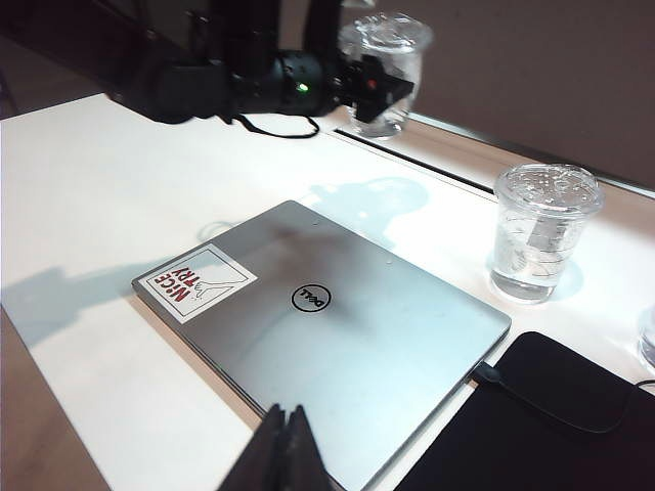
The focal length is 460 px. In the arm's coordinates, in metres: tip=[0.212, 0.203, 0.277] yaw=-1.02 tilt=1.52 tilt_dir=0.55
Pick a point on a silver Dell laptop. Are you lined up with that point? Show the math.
Silver Dell laptop: at (308, 316)
Where the gripper would land if it went straight down: below the image
Offset right in the image ≈ -0.017 m
Offset up in the image ≈ 0.274 m
Image right, in the arm's axes = (cos(yaw), sin(yaw)) = (cos(-1.02), sin(-1.02)) = (0.523, -0.852)
Image up, in the arm's axes = (-sin(yaw), cos(yaw)) = (0.852, 0.523)
Move = offset right × image right + offset up × image up = -0.017 × (0.523, -0.852) + 0.274 × (0.852, 0.523) = (0.225, 0.158) m
New position = tip + move = (0.212, 0.203) + (0.225, 0.158) = (0.437, 0.361) m
Length of the move = √(0.225² + 0.158²) = 0.275 m
Lined up (within 0.02 m)? 0.275 ≥ 0.02, so no
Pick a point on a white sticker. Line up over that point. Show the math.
White sticker: at (189, 285)
Where the gripper would land if it went straight down: below the image
Offset right in the image ≈ -0.144 m
Offset up in the image ≈ 0.317 m
Image right, in the arm's axes = (cos(yaw), sin(yaw)) = (cos(-1.02), sin(-1.02)) = (0.523, -0.852)
Image up, in the arm's axes = (-sin(yaw), cos(yaw)) = (0.852, 0.523)
Move = offset right × image right + offset up × image up = -0.144 × (0.523, -0.852) + 0.317 × (0.852, 0.523) = (0.195, 0.288) m
New position = tip + move = (0.212, 0.203) + (0.195, 0.288) = (0.407, 0.491) m
Length of the move = √(0.195² + 0.288²) = 0.348 m
Lined up before the move (within 0.02 m)? 0.348 ≥ 0.02, so no
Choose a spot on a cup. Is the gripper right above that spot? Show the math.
Cup: at (547, 199)
Where the gripper would land if it went straight down: below the image
Offset right in the image ≈ 0.196 m
Offset up in the image ≈ 0.314 m
Image right, in the arm's axes = (cos(yaw), sin(yaw)) = (cos(-1.02), sin(-1.02)) = (0.523, -0.852)
Image up, in the arm's axes = (-sin(yaw), cos(yaw)) = (0.852, 0.523)
Move = offset right × image right + offset up × image up = 0.196 × (0.523, -0.852) + 0.314 × (0.852, 0.523) = (0.370, -0.003) m
New position = tip + move = (0.212, 0.203) + (0.370, -0.003) = (0.582, 0.200) m
Length of the move = √(0.370² + (-0.003)²) = 0.370 m
Lined up (within 0.02 m)? 0.370 ≥ 0.02, so no
